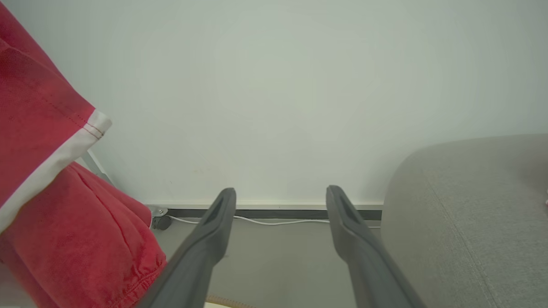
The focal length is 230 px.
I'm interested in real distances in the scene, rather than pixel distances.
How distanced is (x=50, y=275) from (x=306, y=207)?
0.656 meters

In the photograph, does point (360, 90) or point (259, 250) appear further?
point (259, 250)

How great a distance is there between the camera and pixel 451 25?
437 mm

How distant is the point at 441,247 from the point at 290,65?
45.8 centimetres

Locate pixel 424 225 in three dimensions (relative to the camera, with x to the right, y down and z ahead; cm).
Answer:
(21.4, 10.1, 30.7)

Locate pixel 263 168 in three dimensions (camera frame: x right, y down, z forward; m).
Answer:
(-0.036, 0.047, 0.714)

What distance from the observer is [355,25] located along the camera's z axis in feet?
1.554

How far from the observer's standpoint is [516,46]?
427 millimetres

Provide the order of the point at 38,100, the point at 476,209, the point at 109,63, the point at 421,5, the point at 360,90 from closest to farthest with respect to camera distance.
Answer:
the point at 38,100
the point at 476,209
the point at 421,5
the point at 360,90
the point at 109,63

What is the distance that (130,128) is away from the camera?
0.735 metres

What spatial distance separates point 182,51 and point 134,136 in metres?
0.348

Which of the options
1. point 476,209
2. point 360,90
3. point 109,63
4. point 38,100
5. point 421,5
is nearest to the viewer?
point 38,100

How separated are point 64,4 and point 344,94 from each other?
2.385 feet

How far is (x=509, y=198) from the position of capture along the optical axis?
0.832 feet

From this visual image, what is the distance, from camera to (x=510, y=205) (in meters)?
0.246

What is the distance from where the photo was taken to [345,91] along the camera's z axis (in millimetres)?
546

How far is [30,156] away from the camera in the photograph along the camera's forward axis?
0.147 m

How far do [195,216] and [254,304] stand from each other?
1.469ft

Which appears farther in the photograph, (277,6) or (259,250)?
(259,250)

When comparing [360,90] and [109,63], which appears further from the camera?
[109,63]

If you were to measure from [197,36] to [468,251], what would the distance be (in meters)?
0.634

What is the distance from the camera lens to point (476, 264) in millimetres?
216

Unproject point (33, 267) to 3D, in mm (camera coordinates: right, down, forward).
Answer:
(-179, 83, 154)
